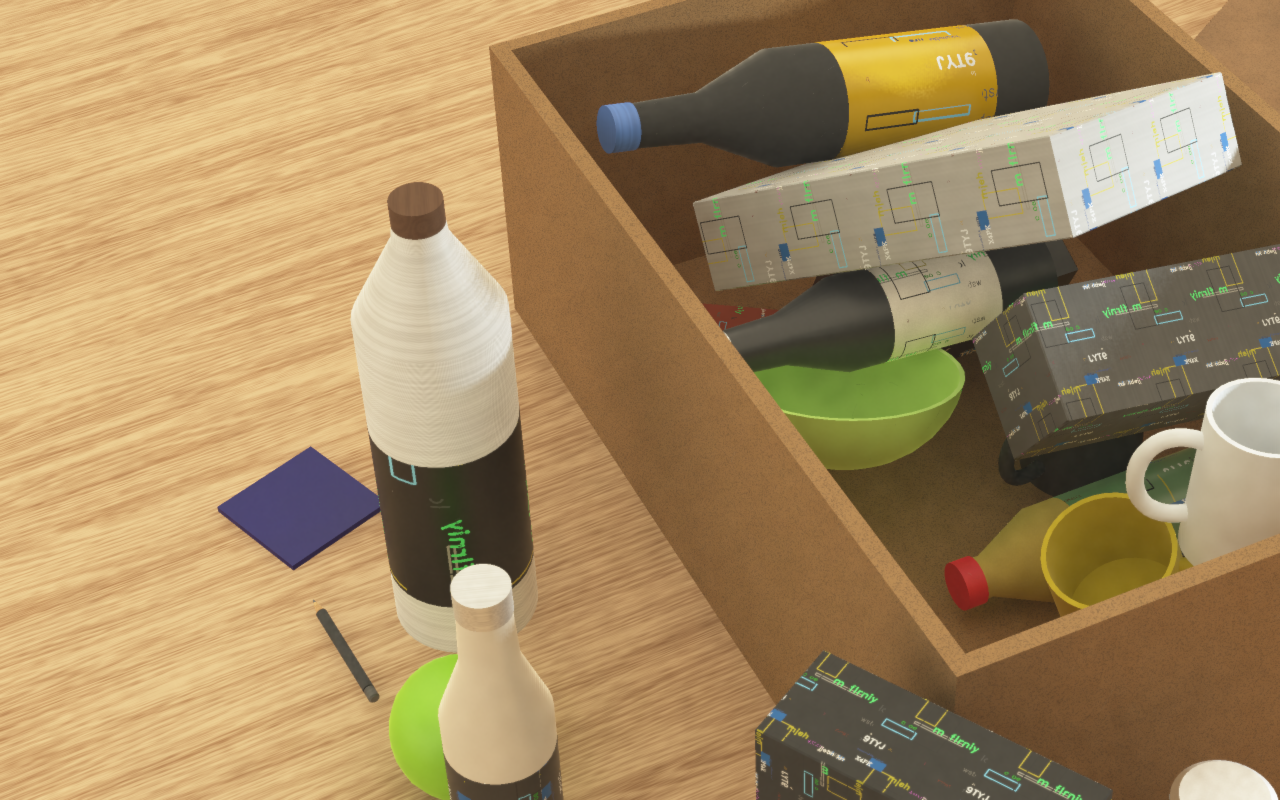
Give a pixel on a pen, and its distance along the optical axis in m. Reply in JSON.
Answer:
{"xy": [346, 653], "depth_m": 1.458}

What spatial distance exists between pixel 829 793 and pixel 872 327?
402 mm

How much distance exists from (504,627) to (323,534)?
0.373m

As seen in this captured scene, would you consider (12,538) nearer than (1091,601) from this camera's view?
No

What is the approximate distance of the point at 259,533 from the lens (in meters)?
1.541

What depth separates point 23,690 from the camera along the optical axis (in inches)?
57.32

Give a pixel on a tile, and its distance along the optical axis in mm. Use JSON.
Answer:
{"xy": [301, 507], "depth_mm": 1557}

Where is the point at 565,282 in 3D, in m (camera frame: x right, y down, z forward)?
(-0.048, -0.076, 1.562)

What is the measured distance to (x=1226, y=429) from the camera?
133.4cm

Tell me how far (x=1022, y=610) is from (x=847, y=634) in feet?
0.767

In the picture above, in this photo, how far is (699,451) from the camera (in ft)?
4.620

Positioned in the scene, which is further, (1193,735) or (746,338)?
(746,338)

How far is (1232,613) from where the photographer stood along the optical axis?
121.1cm

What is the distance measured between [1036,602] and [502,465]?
13.50 inches

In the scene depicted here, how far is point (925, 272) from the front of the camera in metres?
1.470

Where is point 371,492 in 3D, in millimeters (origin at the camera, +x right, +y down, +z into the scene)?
(-174, 60, 1565)

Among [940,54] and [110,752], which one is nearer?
[110,752]

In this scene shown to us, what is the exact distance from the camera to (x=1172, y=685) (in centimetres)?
122.9

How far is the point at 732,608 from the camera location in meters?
1.444
